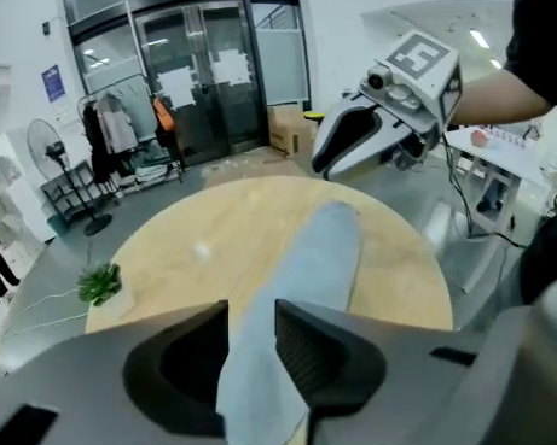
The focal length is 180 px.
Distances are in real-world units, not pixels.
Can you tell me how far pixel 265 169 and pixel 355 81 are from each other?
2633mm

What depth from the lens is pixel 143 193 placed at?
7.140 feet

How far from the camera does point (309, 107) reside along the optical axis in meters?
3.130

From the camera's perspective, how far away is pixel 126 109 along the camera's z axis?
173.2 centimetres

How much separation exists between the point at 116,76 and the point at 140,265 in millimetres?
3105

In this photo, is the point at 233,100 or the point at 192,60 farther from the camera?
the point at 233,100

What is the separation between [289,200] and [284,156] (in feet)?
8.003

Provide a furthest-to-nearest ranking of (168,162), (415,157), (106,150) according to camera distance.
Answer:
(168,162) → (106,150) → (415,157)

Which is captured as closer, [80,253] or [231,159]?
[80,253]

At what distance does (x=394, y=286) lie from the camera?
0.777ft

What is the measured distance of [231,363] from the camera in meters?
0.167

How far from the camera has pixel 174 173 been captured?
2349mm

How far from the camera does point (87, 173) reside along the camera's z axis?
5.508 feet

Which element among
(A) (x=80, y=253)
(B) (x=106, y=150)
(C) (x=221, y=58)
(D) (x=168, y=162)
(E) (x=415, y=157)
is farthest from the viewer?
(D) (x=168, y=162)

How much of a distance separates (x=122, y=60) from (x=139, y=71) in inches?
12.41

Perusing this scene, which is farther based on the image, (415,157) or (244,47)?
(244,47)

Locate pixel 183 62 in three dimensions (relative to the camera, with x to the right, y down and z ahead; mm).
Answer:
(-1275, -2301, 1815)

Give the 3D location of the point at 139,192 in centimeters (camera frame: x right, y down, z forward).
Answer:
(-206.5, -44.2, 222.6)

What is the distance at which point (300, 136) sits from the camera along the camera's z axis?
2.420 metres

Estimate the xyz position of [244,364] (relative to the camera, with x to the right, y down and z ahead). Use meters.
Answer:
(-0.031, 0.152, 0.165)

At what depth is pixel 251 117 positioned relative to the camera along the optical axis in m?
2.754

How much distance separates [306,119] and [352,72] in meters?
1.553

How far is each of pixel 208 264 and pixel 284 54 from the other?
357.6 cm
